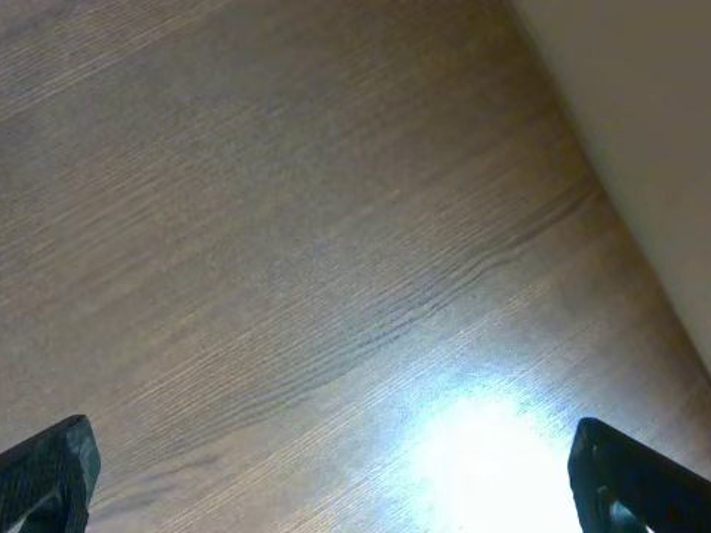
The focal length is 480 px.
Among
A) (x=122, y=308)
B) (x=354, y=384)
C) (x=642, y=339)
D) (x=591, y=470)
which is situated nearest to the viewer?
(x=591, y=470)

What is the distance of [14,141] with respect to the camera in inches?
12.29

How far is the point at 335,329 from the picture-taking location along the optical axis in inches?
13.99

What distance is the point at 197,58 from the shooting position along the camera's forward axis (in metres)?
0.338

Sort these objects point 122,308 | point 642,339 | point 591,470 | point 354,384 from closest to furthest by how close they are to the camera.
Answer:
point 591,470 → point 122,308 → point 354,384 → point 642,339

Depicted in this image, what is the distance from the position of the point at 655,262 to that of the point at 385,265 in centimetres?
22.8

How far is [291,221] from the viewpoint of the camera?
1.148 feet

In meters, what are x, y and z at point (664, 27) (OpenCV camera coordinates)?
(0.182, -0.142, 0.289)

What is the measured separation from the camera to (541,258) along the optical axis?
0.391m

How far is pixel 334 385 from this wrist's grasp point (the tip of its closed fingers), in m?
0.265

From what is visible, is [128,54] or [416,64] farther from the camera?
[416,64]

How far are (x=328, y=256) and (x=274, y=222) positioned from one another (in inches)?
1.82

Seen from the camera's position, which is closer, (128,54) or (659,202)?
(128,54)

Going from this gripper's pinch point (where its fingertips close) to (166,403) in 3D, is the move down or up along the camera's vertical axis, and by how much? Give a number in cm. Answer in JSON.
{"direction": "down", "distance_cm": 6.1}

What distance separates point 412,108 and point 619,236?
203 millimetres

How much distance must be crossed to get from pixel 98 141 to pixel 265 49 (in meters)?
0.136

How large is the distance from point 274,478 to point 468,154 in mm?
284

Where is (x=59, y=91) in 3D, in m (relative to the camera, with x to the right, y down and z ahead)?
(-0.203, -0.121, 0.319)

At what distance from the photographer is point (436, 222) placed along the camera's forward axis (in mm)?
373

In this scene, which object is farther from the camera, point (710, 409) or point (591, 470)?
point (710, 409)

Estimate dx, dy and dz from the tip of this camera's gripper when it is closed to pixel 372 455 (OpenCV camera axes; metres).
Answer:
(0.017, 0.106, 0.265)

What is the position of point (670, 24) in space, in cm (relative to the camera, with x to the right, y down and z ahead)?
(18.3, -14.1, 28.4)

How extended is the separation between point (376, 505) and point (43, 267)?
0.292 metres

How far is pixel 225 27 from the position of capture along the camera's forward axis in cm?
34.3

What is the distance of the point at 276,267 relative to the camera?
347mm

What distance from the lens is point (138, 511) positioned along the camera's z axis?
0.324 metres

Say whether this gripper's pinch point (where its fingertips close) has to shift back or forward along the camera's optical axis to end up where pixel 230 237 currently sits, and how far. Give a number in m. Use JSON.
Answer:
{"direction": "forward", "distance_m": 0.246}
